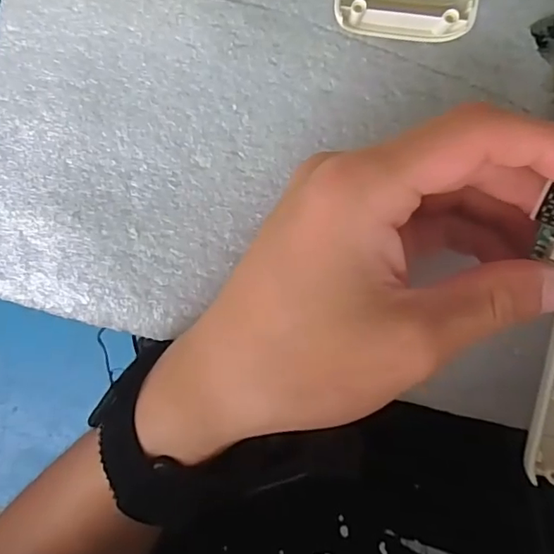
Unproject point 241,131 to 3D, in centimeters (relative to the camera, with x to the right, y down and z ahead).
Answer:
(-1.4, -5.7, 19.3)

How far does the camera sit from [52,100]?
184 millimetres

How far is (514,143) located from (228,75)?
3.98 inches

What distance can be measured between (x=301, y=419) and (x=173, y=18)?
147mm

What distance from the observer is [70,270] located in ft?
0.662

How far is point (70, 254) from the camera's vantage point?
0.656 ft

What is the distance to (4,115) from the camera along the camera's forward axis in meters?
0.185

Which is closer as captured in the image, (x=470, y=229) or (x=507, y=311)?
(x=507, y=311)

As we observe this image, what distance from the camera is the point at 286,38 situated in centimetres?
18.7

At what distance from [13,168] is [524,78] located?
0.201 metres

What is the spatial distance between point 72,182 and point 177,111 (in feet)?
0.170

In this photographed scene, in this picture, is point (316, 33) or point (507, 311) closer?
point (507, 311)

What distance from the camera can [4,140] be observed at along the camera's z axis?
189 mm

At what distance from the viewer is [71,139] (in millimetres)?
189

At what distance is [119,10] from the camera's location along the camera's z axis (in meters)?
0.179

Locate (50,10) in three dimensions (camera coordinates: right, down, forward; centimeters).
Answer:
(-8.9, -10.5, 17.7)

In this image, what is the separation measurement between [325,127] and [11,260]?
139 millimetres

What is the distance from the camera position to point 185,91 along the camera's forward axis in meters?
0.188

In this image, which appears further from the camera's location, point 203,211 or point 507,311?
point 203,211

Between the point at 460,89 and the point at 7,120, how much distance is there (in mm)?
177

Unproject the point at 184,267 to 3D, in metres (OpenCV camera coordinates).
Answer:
(-0.037, -0.005, 0.202)
